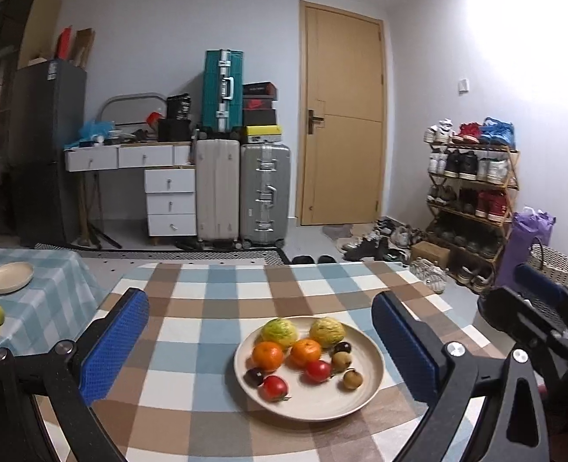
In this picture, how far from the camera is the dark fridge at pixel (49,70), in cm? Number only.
108.4

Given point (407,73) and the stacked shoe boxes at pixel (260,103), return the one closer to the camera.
stacked shoe boxes at pixel (260,103)

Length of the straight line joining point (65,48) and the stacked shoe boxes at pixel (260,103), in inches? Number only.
72.5

